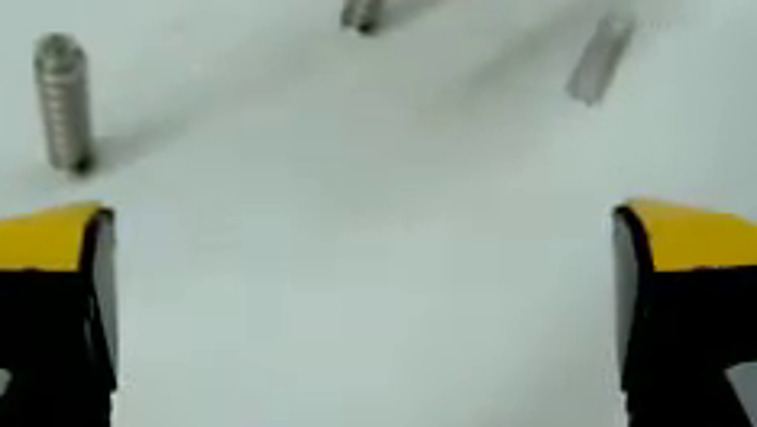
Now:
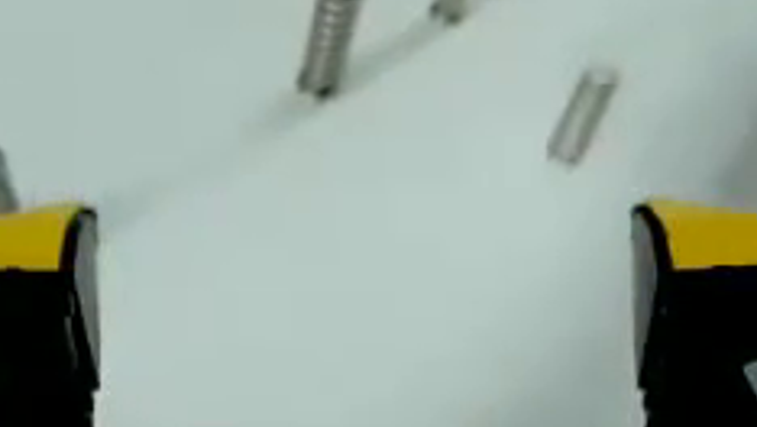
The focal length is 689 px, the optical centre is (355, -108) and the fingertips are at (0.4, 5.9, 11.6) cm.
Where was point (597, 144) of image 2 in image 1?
[615, 86]
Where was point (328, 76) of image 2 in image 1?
[369, 12]
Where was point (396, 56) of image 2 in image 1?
[430, 0]
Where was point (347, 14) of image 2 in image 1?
out of view
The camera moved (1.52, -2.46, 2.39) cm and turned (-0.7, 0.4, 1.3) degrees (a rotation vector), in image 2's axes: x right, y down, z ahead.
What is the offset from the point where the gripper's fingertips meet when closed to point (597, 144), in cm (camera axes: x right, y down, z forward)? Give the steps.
In image 1: (615, 86)
Lens distortion: too large to triangulate
Depth by eye ≈ 26.0 cm
Right of the camera ≈ 10.1 cm
Down from the camera ≈ 10.5 cm
Offset = (right, down, depth) − fingertips = (10.1, 10.5, 26.0) − (0.4, 5.9, 11.6) = (9.7, 4.6, 14.4) cm
Between the fingers? no
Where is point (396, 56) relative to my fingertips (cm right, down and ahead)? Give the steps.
In image 1: (430, 0)
Lens distortion: small
Without the rotation = (430, 0) rotated by (0.7, -0.4, -1.3) degrees = (427, -10)
Parallax in y = -10 − 56 = -66 px
Pixels from centre = -10 − (-108) = 98 px
Depth = (focal length × move down − pixels from centre × move ahead) / parallax = (689 × (-2.46) − 98 × 2.39) / (-66) = (-1694.94 − 234.22) / (-66) = -1929.16 / (-66) = 29.2 cm
Right of the camera ≈ 1.8 cm
Down from the camera ≈ 7.1 cm
Offset = (right, down, depth) − fingertips = (1.8, 7.1, 29.2) − (0.4, 5.9, 11.6) = (1.4, 1.2, 17.6) cm
Between the fingers? no
